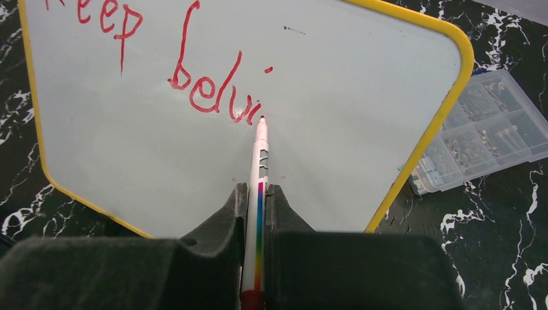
more remote of the spot at pixel (408, 221) and the spot at pixel (343, 180) - the spot at pixel (408, 221)
distance from the spot at pixel (389, 30) to the spot at pixel (107, 134) - 253 millimeters
estimated depth of the spot at pixel (200, 159) - 237 millimeters
the spot at pixel (378, 47) depth estimate - 160 millimeters
point-to-point distance the spot at pixel (343, 180)–the spot at pixel (200, 159) - 119 millimeters
